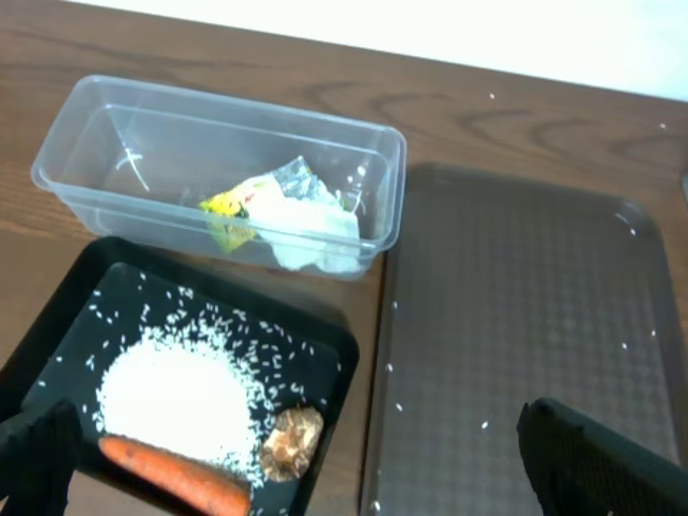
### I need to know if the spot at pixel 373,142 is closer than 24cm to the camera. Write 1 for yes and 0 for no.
0

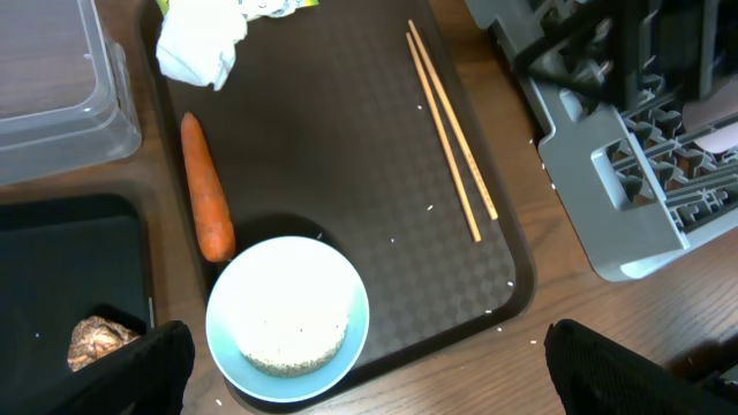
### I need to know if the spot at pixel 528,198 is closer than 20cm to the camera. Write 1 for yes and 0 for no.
0

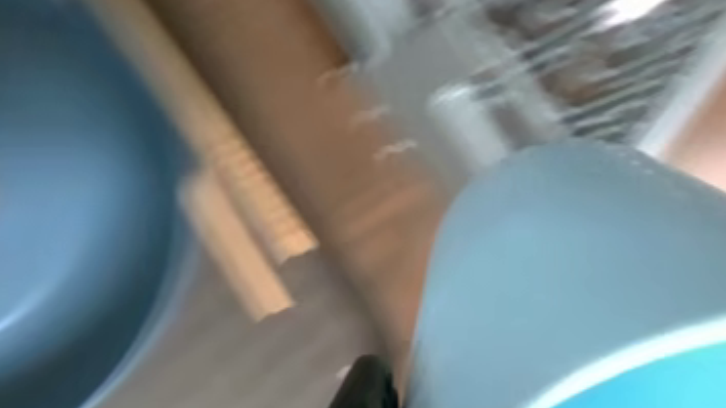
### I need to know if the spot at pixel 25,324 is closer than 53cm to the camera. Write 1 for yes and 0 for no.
1

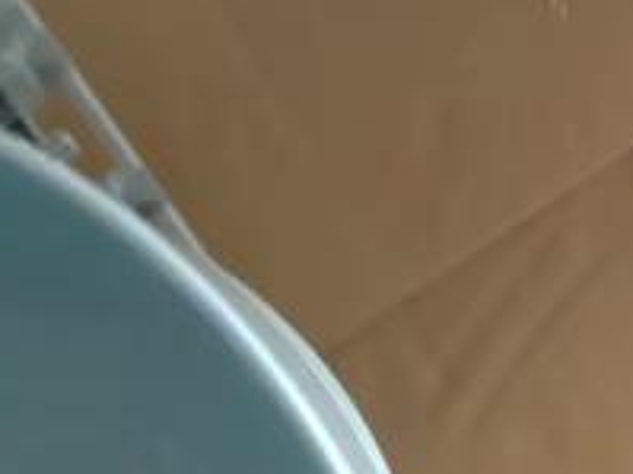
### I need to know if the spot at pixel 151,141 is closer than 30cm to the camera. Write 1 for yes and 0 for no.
0

